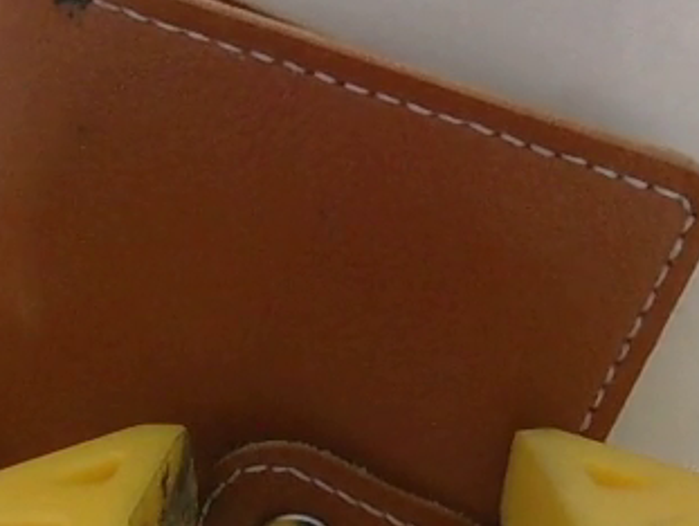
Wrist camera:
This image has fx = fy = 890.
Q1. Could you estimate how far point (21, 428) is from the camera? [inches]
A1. ~4.0 inches

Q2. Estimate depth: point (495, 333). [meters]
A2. ~0.089 meters

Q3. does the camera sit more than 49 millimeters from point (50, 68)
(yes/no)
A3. yes

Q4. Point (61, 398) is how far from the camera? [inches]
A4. ~3.9 inches

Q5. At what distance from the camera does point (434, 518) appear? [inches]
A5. ~3.8 inches

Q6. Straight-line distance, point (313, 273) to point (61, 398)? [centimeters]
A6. ~3.3 centimeters

